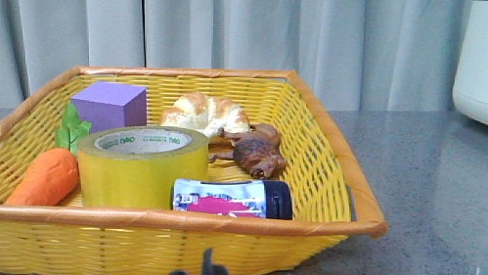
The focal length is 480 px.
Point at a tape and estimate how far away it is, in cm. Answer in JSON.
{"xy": [142, 165], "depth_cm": 35.9}
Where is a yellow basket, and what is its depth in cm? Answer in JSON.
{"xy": [125, 239], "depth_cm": 26.7}
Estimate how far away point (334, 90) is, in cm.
74.9
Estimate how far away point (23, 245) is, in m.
0.277
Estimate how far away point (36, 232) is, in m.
0.267
